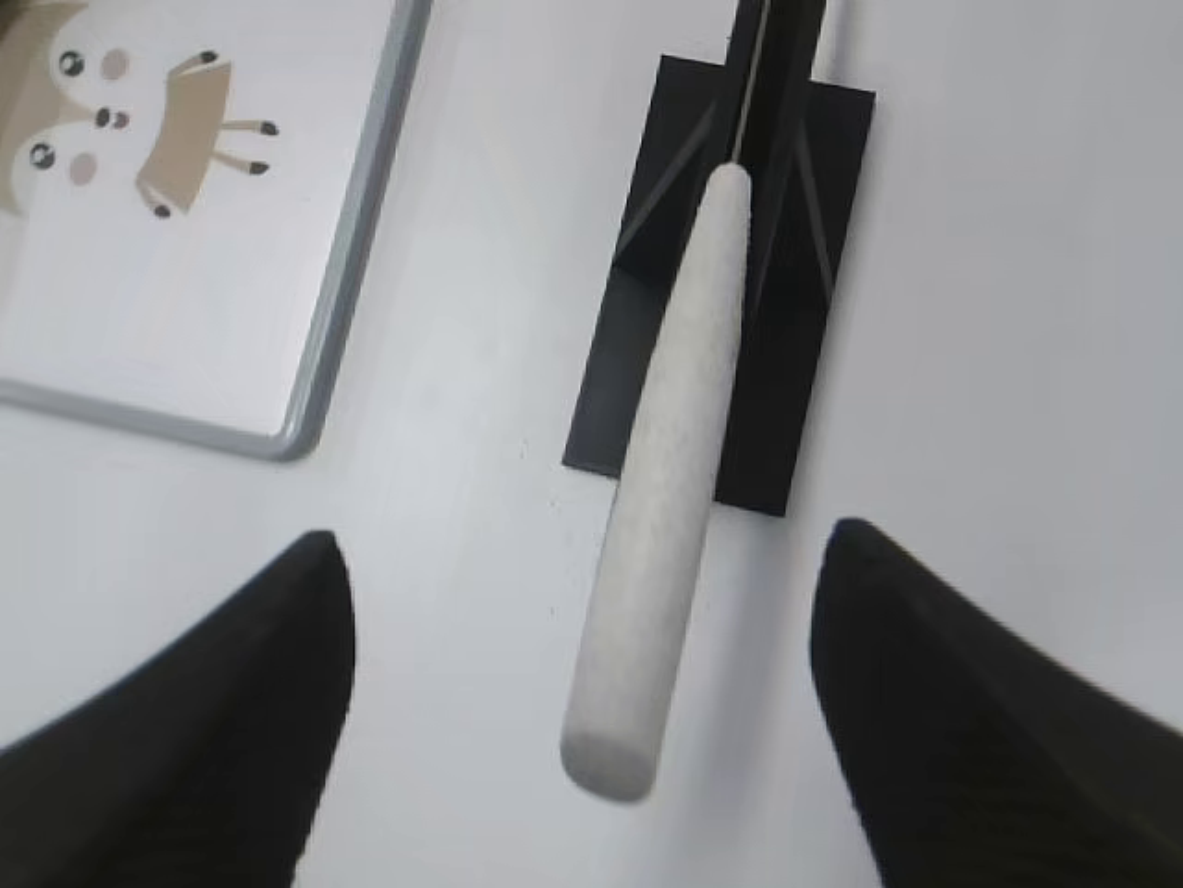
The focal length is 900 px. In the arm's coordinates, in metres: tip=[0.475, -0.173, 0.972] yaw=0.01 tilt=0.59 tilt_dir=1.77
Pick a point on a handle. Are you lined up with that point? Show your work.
Handle: at (634, 633)
Going straight down, the gripper lands at: (613, 585)
Gap right in the image ~ 0.004 m
Gap up in the image ~ -0.008 m
Image right, in the arm's axes = (cos(yaw), sin(yaw)) = (cos(0.01), sin(0.01)) = (1.000, 0.010)
Image up, in the arm's axes = (-sin(yaw), cos(yaw)) = (-0.010, 1.000)
Move = gap right * image right + gap up * image up = 0.004 * (1.000, 0.010) + (-0.008) * (-0.010, 1.000) = (0.004, -0.008) m
New position = tip + move = (0.475, -0.173) + (0.004, -0.008) = (0.479, -0.181) m
Length of the move = sqrt(0.004**2 + (-0.008)**2) = 0.009 m
Lined up (within 0.02 m)? 0.009 < 0.02, so yes
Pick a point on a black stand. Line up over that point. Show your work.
Black stand: at (786, 313)
Going straight down, the gripper lands at: (613, 585)
Gap right in the image ~ 0.050 m
Gap up in the image ~ 0.086 m
Image right, in the arm's axes = (cos(yaw), sin(yaw)) = (cos(0.01), sin(0.01)) = (1.000, 0.010)
Image up, in the arm's axes = (-sin(yaw), cos(yaw)) = (-0.010, 1.000)
Move = gap right * image right + gap up * image up = 0.050 * (1.000, 0.010) + 0.086 * (-0.010, 1.000) = (0.049, 0.086) m
New position = tip + move = (0.475, -0.173) + (0.049, 0.086) = (0.524, -0.087) m
Length of the move = sqrt(0.049**2 + 0.086**2) = 0.099 m
Already lined up (within 0.02 m)? 0.099 >= 0.02, so no
